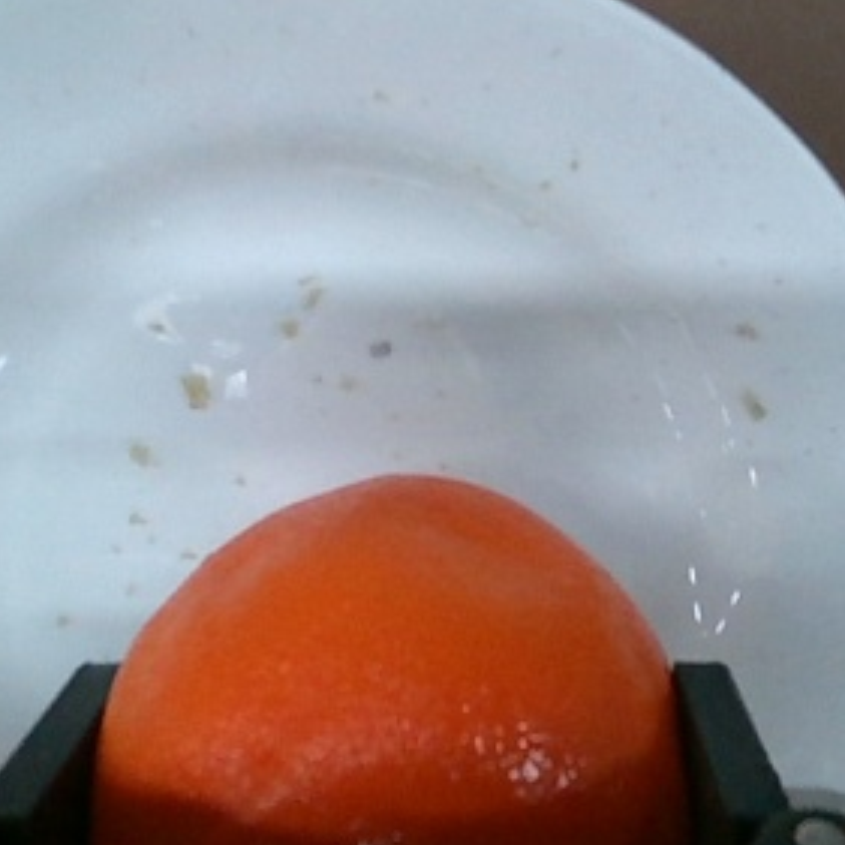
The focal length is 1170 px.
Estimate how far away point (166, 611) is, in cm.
14.1
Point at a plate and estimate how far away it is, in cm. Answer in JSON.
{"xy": [208, 224], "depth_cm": 20.9}
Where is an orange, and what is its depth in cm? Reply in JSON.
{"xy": [389, 738], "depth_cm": 12.0}
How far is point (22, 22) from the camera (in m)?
0.18
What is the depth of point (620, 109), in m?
0.21
